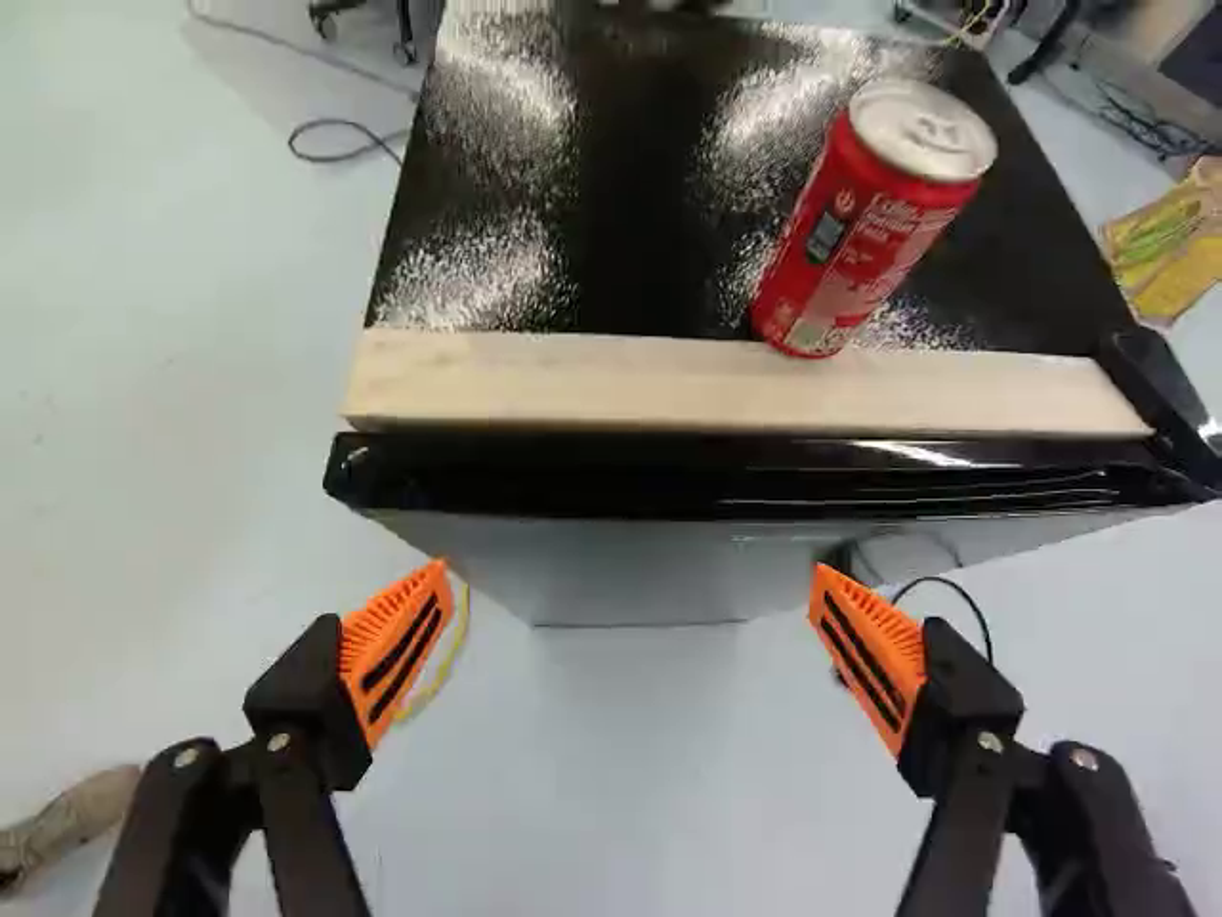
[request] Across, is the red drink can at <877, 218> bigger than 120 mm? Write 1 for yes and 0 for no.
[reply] 0
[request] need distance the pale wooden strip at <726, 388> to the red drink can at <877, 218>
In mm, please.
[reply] Taking depth into account, the pale wooden strip at <726, 388> and the red drink can at <877, 218> are 94 mm apart.
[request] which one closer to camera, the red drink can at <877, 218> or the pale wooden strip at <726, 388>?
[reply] In the depth comparison of the red drink can at <877, 218> and the pale wooden strip at <726, 388>, the closer one is the red drink can.
